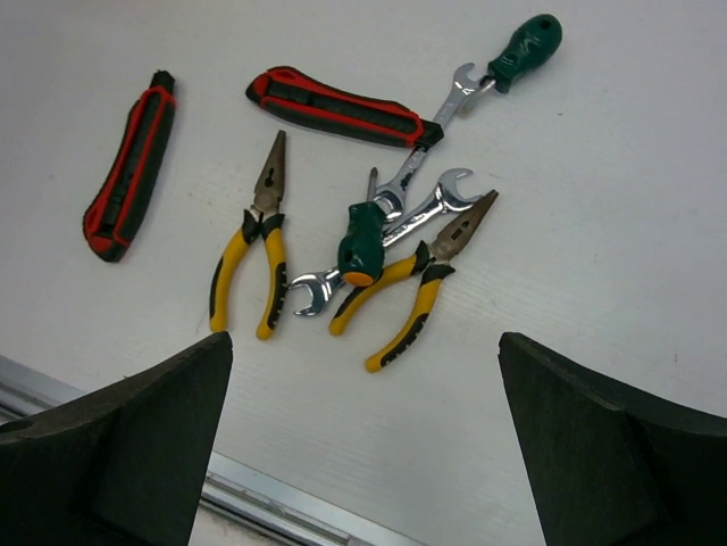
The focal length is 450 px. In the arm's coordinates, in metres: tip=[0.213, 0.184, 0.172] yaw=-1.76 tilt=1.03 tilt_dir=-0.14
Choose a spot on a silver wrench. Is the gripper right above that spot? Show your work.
Silver wrench: at (445, 199)
Spot straight below the gripper: (384, 353)
Error right in the picture ≈ 0.047 m
Error up in the picture ≈ 0.114 m
Picture right, in the arm's axes = (cos(yaw), sin(yaw)) = (cos(-1.76), sin(-1.76)) = (-0.188, -0.982)
Picture up, in the arm's axes = (-sin(yaw), cos(yaw)) = (0.982, -0.188)
Move = error right · picture right + error up · picture up = 0.047 · (-0.188, -0.982) + 0.114 · (0.982, -0.188) = (0.103, -0.068) m
New position = tip + move = (0.213, 0.184) + (0.103, -0.068) = (0.316, 0.116) m
Length of the move = √(0.103² + (-0.068)²) = 0.123 m
Lined up (within 0.02 m)? 0.123 ≥ 0.02, so no
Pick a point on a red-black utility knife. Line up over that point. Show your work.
Red-black utility knife: at (284, 91)
Spot straight below the gripper: (384, 353)
Error right in the picture ≈ -0.074 m
Error up in the picture ≈ 0.200 m
Picture right, in the arm's axes = (cos(yaw), sin(yaw)) = (cos(-1.76), sin(-1.76)) = (-0.188, -0.982)
Picture up, in the arm's axes = (-sin(yaw), cos(yaw)) = (0.982, -0.188)
Move = error right · picture right + error up · picture up = -0.074 · (-0.188, -0.982) + 0.200 · (0.982, -0.188) = (0.210, 0.035) m
New position = tip + move = (0.213, 0.184) + (0.210, 0.035) = (0.423, 0.219) m
Length of the move = √(0.210² + 0.035²) = 0.213 m
Lined up before moving (within 0.02 m)? 0.213 ≥ 0.02, so no
